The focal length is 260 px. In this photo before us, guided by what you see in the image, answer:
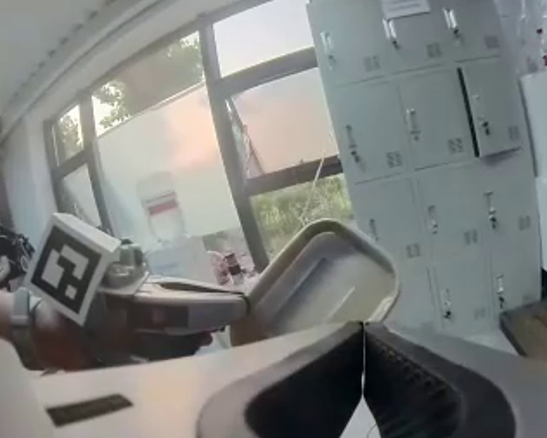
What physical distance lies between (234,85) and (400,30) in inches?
57.38

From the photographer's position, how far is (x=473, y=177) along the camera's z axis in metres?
0.928

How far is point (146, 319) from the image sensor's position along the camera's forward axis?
228mm

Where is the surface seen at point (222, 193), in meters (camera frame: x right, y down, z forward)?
(-0.432, -0.213, 2.288)

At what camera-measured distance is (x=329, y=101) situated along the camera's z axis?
1.103 meters

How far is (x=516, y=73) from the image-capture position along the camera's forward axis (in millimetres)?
742

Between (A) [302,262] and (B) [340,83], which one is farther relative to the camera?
(B) [340,83]

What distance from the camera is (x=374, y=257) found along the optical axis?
0.220m

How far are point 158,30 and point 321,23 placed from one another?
5.927ft

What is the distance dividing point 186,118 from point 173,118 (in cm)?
13.9

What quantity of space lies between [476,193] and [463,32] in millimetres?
781

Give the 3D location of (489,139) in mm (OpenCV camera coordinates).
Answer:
(917, -350, 840)

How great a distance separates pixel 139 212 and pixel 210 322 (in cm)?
276.6

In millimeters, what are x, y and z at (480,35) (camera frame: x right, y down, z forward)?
(875, -857, 761)

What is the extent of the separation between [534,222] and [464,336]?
0.734 meters

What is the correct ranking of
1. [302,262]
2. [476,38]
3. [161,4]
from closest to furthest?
[302,262], [476,38], [161,4]

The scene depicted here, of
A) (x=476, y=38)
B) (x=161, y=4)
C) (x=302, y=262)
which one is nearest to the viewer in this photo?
(x=302, y=262)

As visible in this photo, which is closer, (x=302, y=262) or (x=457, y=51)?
(x=302, y=262)

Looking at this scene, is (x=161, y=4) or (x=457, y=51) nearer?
(x=457, y=51)

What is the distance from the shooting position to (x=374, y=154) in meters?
1.081

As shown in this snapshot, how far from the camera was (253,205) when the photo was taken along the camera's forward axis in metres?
2.214

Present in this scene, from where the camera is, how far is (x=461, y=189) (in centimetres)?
96.3

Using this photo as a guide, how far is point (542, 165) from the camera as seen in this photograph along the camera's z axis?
755 millimetres
